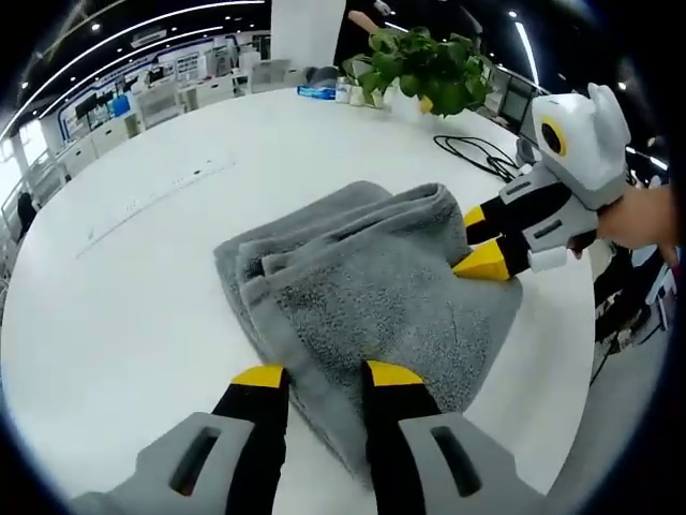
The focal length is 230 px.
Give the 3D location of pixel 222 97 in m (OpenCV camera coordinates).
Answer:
(-1.170, -1.711, 1.684)

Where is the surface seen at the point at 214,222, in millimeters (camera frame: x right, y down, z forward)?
(-124, -41, 210)

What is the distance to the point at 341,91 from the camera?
1.815 feet

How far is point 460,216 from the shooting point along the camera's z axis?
0.171 meters

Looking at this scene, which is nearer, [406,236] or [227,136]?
[406,236]

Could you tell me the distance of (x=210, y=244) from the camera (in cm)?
19.2

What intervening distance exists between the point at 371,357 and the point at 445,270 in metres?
0.092

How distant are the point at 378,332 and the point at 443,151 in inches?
16.91

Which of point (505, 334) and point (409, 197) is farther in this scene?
point (409, 197)

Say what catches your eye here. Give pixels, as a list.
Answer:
- white worktop (129, 290)

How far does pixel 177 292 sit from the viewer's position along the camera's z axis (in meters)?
0.157

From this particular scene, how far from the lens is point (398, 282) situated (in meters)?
0.148

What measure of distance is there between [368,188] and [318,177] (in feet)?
0.267

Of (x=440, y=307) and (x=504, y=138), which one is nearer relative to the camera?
(x=440, y=307)

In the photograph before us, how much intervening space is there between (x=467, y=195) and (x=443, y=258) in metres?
0.189

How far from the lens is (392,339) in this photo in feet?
0.415

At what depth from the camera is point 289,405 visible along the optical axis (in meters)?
0.116

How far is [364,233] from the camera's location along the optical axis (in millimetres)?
161
